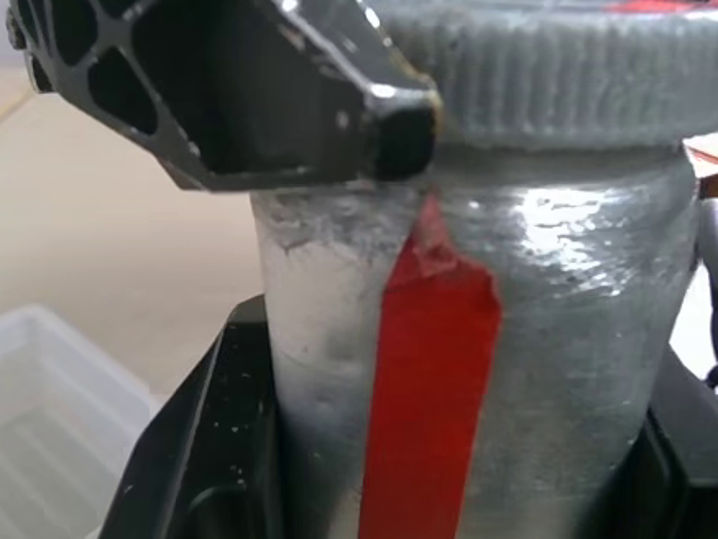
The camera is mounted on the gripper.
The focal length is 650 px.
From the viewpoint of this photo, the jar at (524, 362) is 2 inches away.
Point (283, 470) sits 3 inches from the camera.
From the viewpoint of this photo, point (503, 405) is 2 inches away.
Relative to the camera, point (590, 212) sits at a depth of 2 inches.
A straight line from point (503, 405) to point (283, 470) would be 1 inch long.
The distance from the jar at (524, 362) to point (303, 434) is 1 inch.
